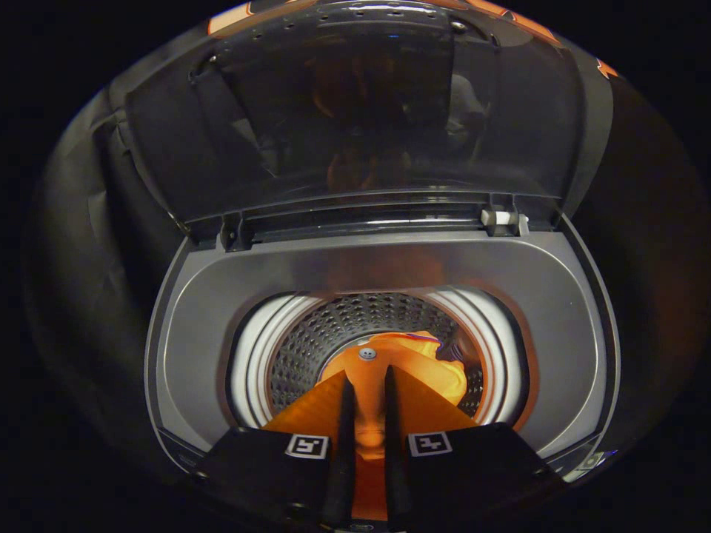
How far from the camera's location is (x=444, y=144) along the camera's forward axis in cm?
15.6

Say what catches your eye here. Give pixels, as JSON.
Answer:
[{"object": "washing machine", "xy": [186, 326]}, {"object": "orange garment", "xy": [407, 363]}, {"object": "perforated metal drum", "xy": [312, 349]}, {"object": "tinted lid", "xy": [364, 111]}]

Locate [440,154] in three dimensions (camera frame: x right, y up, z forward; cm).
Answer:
(6.7, 10.5, 16.4)

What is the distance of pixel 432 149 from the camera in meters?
0.161

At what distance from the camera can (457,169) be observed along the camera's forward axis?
17.2 cm

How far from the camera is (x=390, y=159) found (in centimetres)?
17.3

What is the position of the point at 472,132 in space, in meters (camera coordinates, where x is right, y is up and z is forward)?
(0.090, 0.123, 0.142)

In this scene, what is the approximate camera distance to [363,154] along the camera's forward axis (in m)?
0.171

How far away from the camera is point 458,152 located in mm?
160

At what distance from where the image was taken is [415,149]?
16.3 centimetres

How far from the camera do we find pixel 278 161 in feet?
0.584
